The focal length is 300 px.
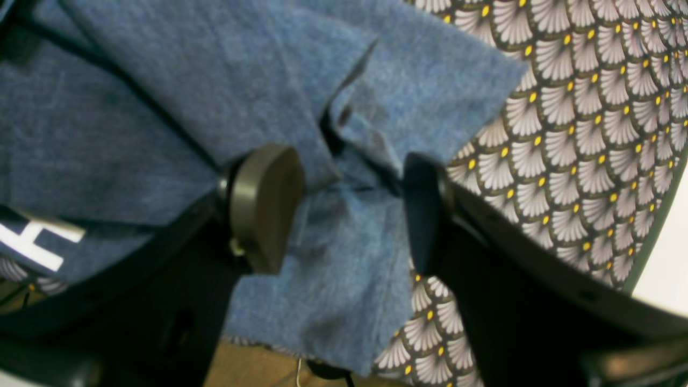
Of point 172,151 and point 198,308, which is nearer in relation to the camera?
point 198,308

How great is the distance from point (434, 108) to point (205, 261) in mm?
131

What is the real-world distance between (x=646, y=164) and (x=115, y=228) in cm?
35.7

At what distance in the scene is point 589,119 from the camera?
0.669 feet

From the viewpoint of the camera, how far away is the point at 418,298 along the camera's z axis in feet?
0.63

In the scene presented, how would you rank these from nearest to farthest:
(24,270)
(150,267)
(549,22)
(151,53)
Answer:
(150,267), (151,53), (24,270), (549,22)

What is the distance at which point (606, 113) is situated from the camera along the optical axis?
208 mm

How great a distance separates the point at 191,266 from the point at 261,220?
0.78 inches

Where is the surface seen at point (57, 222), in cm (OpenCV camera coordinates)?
(-13.3, 1.3, 13.4)

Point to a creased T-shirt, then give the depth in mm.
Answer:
(177, 80), 118 mm

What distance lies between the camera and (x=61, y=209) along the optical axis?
0.13m

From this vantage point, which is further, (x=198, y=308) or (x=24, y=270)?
(x=24, y=270)

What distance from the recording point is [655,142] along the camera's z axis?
0.23 metres

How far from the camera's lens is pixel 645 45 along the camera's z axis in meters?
0.21

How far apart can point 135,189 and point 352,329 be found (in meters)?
0.13

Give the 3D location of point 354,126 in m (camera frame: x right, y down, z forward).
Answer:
(0.004, -0.030, 0.132)

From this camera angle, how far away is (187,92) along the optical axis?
11.9cm

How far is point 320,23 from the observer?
120mm
